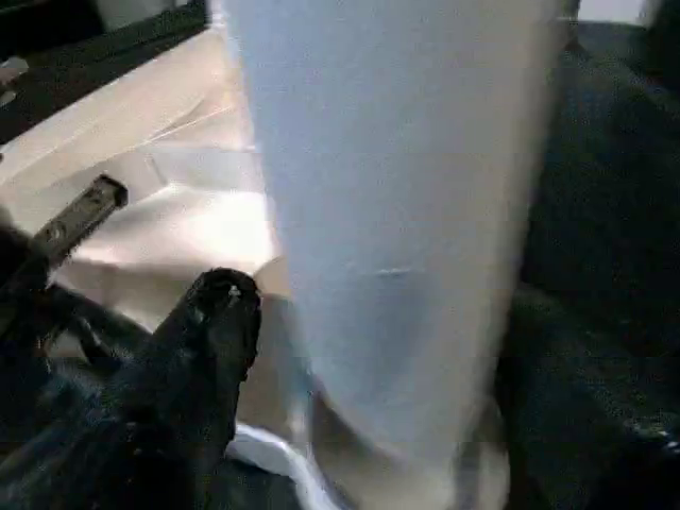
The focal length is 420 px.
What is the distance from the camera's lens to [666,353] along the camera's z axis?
18.2cm

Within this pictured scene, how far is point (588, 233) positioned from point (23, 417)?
0.299 meters

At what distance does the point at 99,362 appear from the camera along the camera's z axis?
0.631 feet

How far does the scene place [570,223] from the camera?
0.250m

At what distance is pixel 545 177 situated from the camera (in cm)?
28.8

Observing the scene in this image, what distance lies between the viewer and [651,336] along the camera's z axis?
189 millimetres

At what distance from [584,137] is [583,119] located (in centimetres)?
3.2

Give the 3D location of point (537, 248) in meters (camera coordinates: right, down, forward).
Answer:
(0.113, -0.006, 0.239)

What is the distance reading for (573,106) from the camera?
360 mm

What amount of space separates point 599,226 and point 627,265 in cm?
3.2

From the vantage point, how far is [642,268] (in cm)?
21.8

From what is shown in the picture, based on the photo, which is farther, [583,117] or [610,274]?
[583,117]

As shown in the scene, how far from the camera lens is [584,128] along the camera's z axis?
332 mm

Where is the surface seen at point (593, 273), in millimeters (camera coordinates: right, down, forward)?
(134, 8, 220)

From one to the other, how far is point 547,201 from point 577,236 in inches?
1.44
